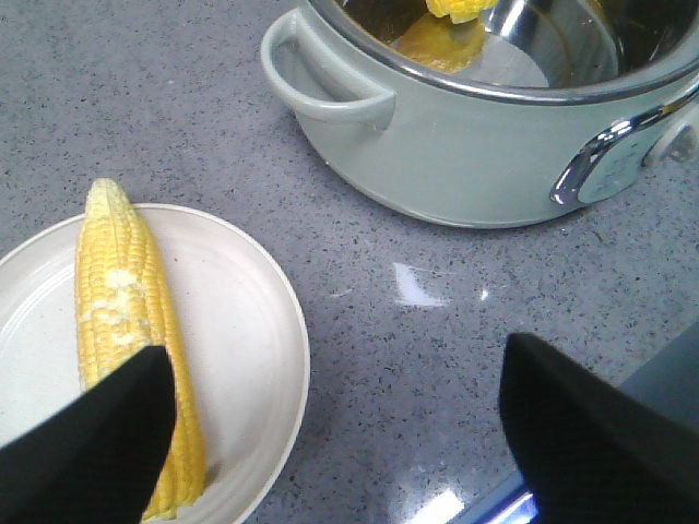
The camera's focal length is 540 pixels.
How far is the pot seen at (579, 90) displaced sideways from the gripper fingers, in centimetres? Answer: Close to 11 cm to the right.
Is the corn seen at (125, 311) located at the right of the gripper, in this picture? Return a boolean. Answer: false
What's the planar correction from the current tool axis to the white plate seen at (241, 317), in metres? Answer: Move 0.05 m to the left and 0.09 m down.
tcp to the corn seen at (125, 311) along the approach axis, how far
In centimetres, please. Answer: Around 14 cm to go.
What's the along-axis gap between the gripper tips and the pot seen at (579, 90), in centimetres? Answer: The pot seen at (579, 90): 14 cm.
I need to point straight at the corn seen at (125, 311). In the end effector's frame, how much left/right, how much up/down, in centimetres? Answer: To line the gripper up with the corn seen at (125, 311) in its own frame, it should move 10 cm to the left and 6 cm down.
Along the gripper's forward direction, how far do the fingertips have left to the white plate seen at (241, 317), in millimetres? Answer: Approx. 179 mm.
